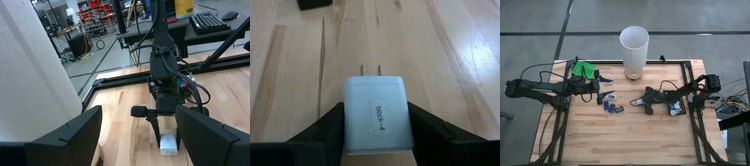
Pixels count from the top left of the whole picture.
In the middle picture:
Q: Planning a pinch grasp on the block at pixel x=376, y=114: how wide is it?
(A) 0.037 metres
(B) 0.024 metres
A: (A) 0.037 metres
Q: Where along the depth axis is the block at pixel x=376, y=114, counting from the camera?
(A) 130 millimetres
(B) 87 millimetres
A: (B) 87 millimetres
